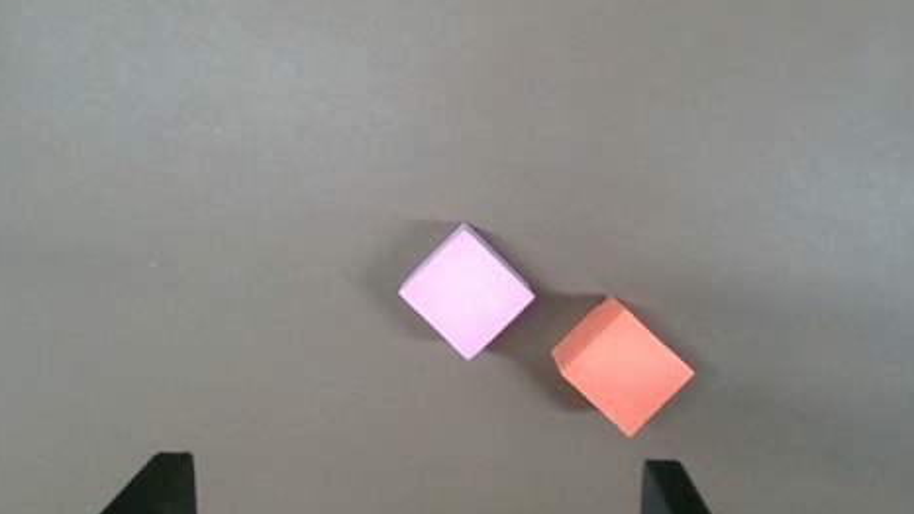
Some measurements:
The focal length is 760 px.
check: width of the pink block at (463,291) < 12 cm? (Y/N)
Y
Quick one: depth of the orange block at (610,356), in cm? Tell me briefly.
It's roughly 48.6 cm from the lens.
